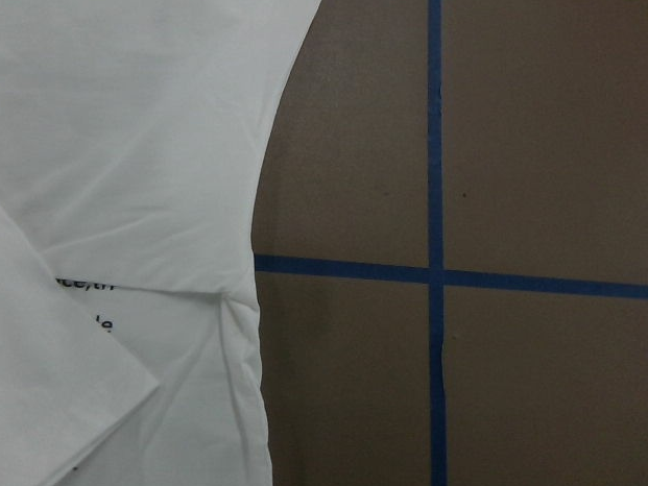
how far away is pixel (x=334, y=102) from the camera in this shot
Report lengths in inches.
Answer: Roughly 12.4 inches from the viewpoint.
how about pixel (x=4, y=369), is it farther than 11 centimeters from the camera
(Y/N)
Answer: Y
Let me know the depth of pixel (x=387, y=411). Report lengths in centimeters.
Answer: The camera is 28.1 centimeters from pixel (x=387, y=411).
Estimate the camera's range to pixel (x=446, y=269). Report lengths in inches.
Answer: Estimated at 12.1 inches.
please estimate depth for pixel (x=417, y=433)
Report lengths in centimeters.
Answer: I'd estimate 28.2 centimeters.
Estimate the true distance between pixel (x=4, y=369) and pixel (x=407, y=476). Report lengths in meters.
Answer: 0.220 meters
